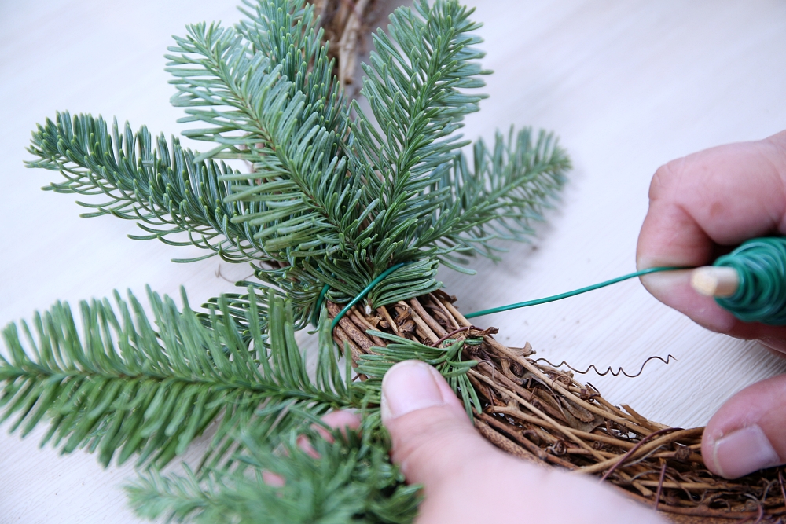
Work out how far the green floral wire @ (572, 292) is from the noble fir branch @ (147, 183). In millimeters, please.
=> 132 millimetres
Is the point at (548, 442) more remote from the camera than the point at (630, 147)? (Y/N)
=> N
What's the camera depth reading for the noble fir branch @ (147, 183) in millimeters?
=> 181 millimetres
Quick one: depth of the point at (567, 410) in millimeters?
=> 173 millimetres
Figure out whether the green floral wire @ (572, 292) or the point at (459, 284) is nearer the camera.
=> the green floral wire @ (572, 292)
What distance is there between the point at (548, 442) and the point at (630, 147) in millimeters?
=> 155 millimetres
